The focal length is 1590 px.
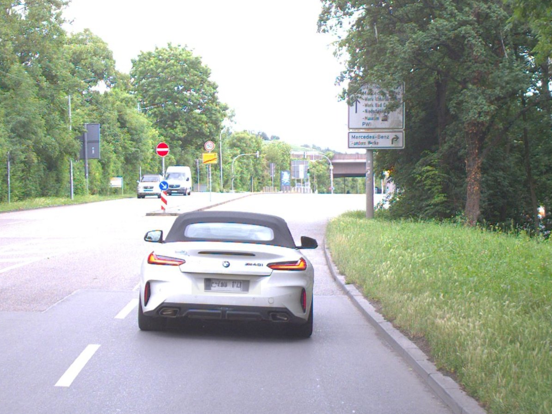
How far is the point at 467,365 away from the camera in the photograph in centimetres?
1324

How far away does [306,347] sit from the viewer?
52.5 ft

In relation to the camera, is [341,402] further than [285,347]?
No

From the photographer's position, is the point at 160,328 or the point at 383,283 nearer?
the point at 160,328

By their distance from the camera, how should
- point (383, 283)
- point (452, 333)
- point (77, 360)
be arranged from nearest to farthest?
point (77, 360) < point (452, 333) < point (383, 283)

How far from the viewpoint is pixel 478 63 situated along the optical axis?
46.3 m

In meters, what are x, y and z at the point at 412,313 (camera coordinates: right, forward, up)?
(1.56, 18.20, -1.22)

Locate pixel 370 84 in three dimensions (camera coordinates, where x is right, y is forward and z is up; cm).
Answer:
(283, 4736, 361)

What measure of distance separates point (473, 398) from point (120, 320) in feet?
23.2

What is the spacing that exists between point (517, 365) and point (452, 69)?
34.9 m

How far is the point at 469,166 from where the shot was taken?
184 feet

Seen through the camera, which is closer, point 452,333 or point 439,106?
point 452,333

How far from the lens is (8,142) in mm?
69767

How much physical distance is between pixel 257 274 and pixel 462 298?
500 centimetres

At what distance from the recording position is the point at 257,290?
15749 mm

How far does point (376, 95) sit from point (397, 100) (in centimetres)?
71

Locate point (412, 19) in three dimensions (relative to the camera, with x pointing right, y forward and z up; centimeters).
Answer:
(399, 4626, 543)

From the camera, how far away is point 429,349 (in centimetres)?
1530

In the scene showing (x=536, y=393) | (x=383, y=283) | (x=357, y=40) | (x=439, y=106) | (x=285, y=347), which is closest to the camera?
(x=536, y=393)

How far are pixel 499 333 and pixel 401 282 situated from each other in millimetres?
7760

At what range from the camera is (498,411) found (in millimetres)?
11166

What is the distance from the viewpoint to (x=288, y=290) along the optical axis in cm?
1575

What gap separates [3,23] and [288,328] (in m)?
63.5
